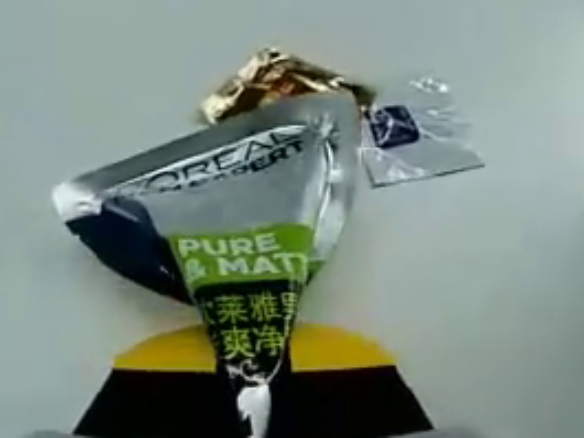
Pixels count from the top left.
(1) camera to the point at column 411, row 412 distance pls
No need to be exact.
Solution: 7 centimeters
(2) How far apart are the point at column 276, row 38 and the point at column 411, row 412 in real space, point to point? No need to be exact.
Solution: 22 centimeters
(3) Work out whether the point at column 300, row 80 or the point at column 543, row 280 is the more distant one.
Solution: The point at column 300, row 80
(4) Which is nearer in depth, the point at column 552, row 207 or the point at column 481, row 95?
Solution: The point at column 552, row 207
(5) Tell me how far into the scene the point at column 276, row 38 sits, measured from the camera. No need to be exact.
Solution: 24 centimeters
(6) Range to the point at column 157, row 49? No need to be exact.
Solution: 23 centimeters
